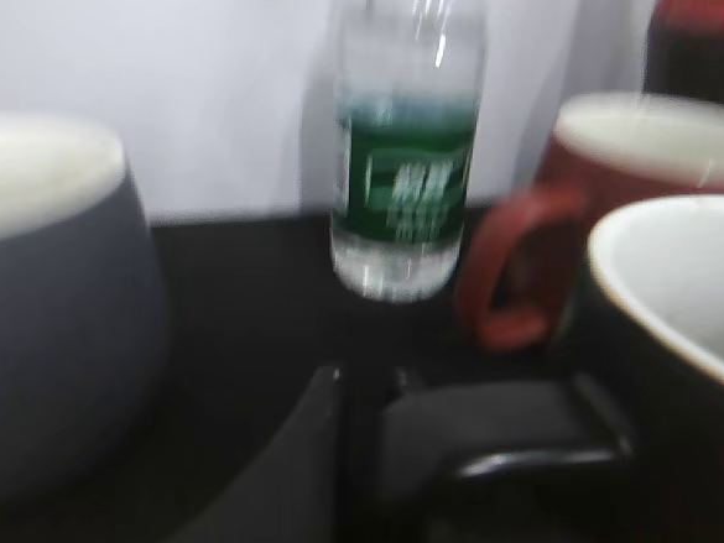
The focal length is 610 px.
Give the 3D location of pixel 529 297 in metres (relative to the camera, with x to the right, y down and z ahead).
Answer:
(0.062, 0.010, 0.229)

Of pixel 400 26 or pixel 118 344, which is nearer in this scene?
pixel 118 344

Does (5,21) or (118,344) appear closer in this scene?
(118,344)

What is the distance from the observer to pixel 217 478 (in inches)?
6.87

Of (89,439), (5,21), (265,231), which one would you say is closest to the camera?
(89,439)

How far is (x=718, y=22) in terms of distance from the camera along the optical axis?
9.51 inches

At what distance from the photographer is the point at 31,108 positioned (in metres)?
0.27

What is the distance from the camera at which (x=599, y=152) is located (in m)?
0.19

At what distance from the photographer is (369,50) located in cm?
21.4

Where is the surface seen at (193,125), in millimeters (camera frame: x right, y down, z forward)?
(-81, -70, 289)

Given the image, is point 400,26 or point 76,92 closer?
point 400,26

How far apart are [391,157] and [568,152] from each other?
0.06m

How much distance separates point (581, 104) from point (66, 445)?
303mm

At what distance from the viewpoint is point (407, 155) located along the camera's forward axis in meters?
0.22

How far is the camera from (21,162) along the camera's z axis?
0.589ft

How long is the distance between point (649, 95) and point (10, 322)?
266 millimetres

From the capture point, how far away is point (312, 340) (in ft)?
0.76

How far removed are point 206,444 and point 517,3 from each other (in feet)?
0.84

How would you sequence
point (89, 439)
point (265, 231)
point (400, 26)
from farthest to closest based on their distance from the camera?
point (265, 231), point (400, 26), point (89, 439)

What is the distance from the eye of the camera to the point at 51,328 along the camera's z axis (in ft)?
0.47

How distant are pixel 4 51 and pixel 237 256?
5.12 inches

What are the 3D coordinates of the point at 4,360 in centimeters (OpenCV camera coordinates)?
(-8.0, 2.0, 13.8)

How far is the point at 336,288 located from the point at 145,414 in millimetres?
101
